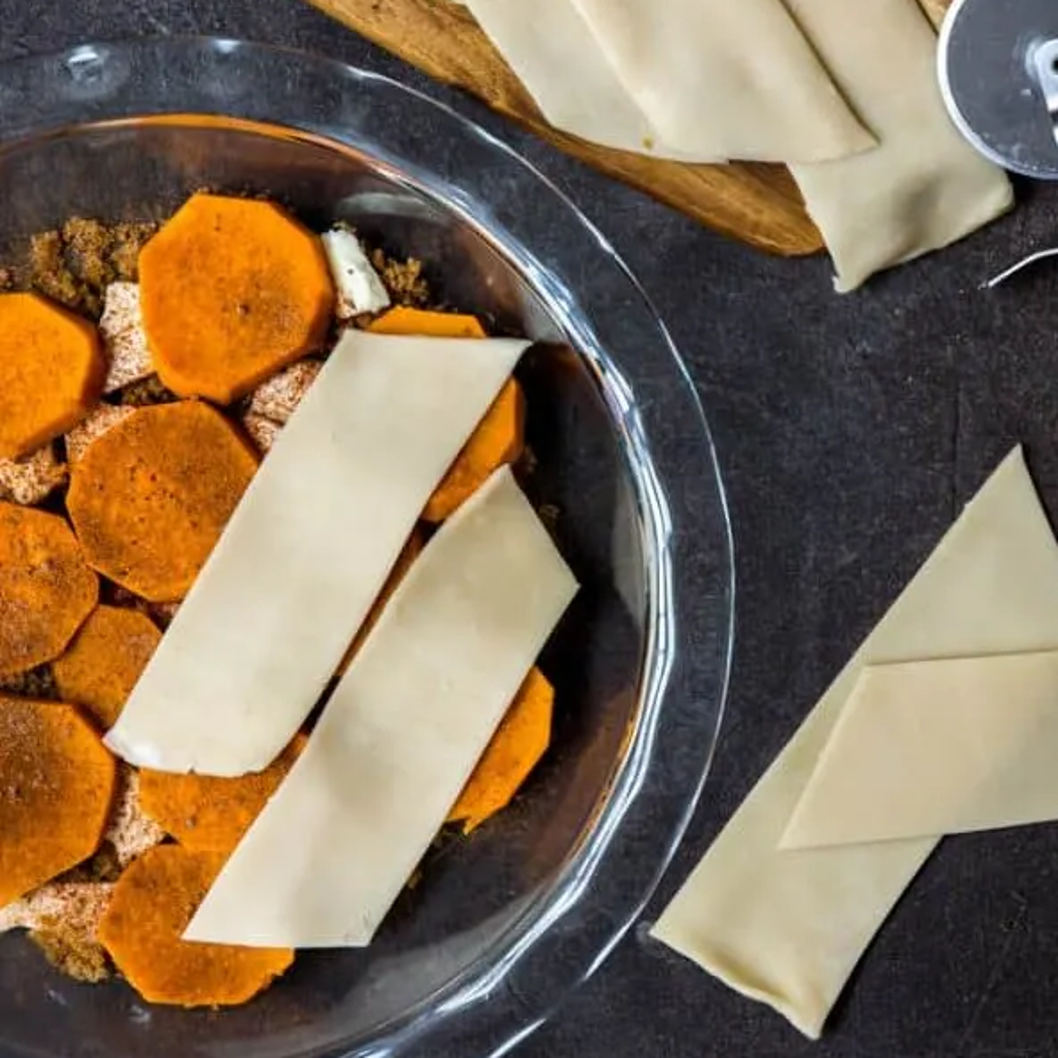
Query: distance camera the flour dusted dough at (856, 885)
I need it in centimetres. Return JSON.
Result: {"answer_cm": 61.9}
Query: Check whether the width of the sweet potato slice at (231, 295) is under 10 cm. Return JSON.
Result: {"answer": true}
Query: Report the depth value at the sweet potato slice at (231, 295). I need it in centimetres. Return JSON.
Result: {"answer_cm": 58.1}
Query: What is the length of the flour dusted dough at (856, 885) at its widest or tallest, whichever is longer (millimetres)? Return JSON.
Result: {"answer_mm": 147}
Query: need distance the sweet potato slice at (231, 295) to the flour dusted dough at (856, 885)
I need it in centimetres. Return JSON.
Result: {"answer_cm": 21.8}
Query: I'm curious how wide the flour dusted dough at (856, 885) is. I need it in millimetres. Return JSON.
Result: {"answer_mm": 45}
